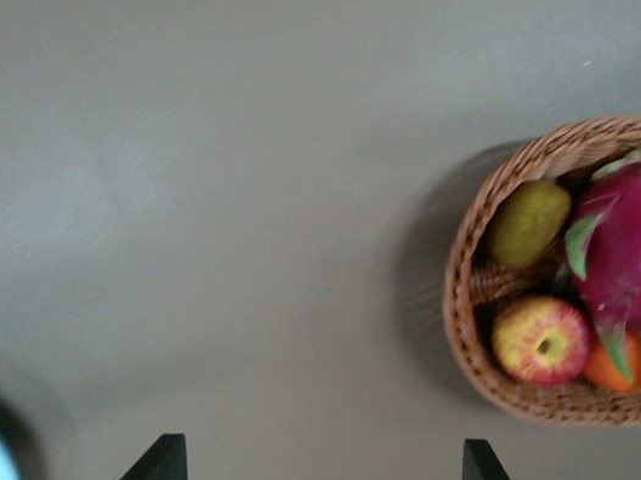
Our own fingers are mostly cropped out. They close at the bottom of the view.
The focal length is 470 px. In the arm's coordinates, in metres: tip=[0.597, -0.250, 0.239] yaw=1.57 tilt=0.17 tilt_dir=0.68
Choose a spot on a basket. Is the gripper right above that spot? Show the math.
Basket: pixel (567, 154)
Going straight down, the gripper lands at: (311, 298)
Error right in the picture: about 0.190 m
Error up in the picture: about 0.113 m
Picture right, in the arm's axes = (cos(yaw), sin(yaw)) = (cos(1.57), sin(1.57)) = (0.001, 1.000)
Picture up, in the arm's axes = (-sin(yaw), cos(yaw)) = (-1.000, 0.001)
Move = error right * picture right + error up * picture up = 0.190 * (0.001, 1.000) + 0.113 * (-1.000, 0.001) = (-0.113, 0.190) m
New position = tip + move = (0.597, -0.250) + (-0.113, 0.190) = (0.484, -0.060) m
Length of the move = sqrt((-0.113)^2 + 0.190^2) = 0.221 m
Lined up (within 0.02 m)? 0.221 >= 0.02, so no
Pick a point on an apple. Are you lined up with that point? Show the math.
Apple: pixel (540, 333)
Going straight down, the gripper lands at: (311, 298)
Error right in the picture: about 0.168 m
Error up in the picture: about -0.017 m
Picture right, in the arm's axes = (cos(yaw), sin(yaw)) = (cos(1.57), sin(1.57)) = (0.001, 1.000)
Picture up, in the arm's axes = (-sin(yaw), cos(yaw)) = (-1.000, 0.001)
Move = error right * picture right + error up * picture up = 0.168 * (0.001, 1.000) + (-0.017) * (-1.000, 0.001) = (0.017, 0.168) m
New position = tip + move = (0.597, -0.250) + (0.017, 0.168) = (0.614, -0.082) m
Length of the move = sqrt(0.017^2 + 0.168^2) = 0.169 m
Lined up (within 0.02 m)? 0.169 >= 0.02, so no
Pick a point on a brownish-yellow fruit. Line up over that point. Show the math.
Brownish-yellow fruit: pixel (533, 215)
Going straight down, the gripper lands at: (311, 298)
Error right in the picture: about 0.158 m
Error up in the picture: about 0.071 m
Picture right, in the arm's axes = (cos(yaw), sin(yaw)) = (cos(1.57), sin(1.57)) = (0.001, 1.000)
Picture up, in the arm's axes = (-sin(yaw), cos(yaw)) = (-1.000, 0.001)
Move = error right * picture right + error up * picture up = 0.158 * (0.001, 1.000) + 0.071 * (-1.000, 0.001) = (-0.071, 0.158) m
New position = tip + move = (0.597, -0.250) + (-0.071, 0.158) = (0.526, -0.092) m
Length of the move = sqrt((-0.071)^2 + 0.158^2) = 0.173 m
Already lined up (within 0.02 m)? 0.173 >= 0.02, so no
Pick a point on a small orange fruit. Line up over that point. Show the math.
Small orange fruit: pixel (600, 370)
Going straight down, the gripper lands at: (311, 298)
Error right in the picture: about 0.223 m
Error up in the picture: about -0.052 m
Picture right, in the arm's axes = (cos(yaw), sin(yaw)) = (cos(1.57), sin(1.57)) = (0.001, 1.000)
Picture up, in the arm's axes = (-sin(yaw), cos(yaw)) = (-1.000, 0.001)
Move = error right * picture right + error up * picture up = 0.223 * (0.001, 1.000) + (-0.052) * (-1.000, 0.001) = (0.052, 0.223) m
New position = tip + move = (0.597, -0.250) + (0.052, 0.223) = (0.649, -0.027) m
Length of the move = sqrt(0.052^2 + 0.223^2) = 0.229 m
Already lined up (within 0.02 m)? 0.229 >= 0.02, so no
